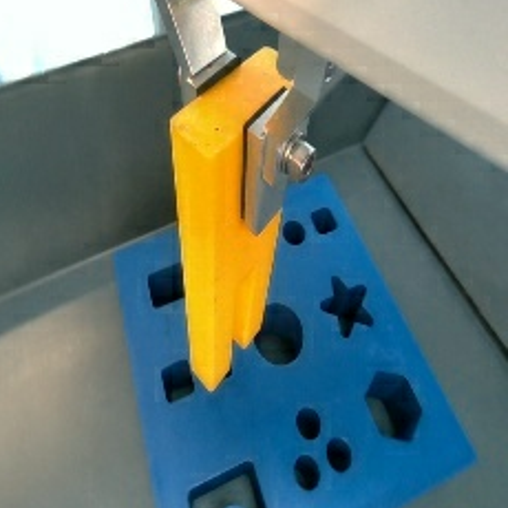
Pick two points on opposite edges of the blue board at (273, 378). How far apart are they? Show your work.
Actual size: about 22.7 cm
Opposite edges: (141, 423), (409, 332)
Size in the image = sqrt((409 - 141)^2 + (423 - 332)^2) = 283 px
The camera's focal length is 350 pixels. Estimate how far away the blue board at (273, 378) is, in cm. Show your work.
Depth = focal length * actual size / size in the image = 350 * 22.7 / 283 = 28.1 cm
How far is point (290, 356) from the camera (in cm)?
33.0
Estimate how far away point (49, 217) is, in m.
0.343
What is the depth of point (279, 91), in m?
0.126
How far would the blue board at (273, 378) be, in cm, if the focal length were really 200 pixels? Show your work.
Depth = focal length * actual size / size in the image = 200 * 22.7 / 283 = 16.0 cm
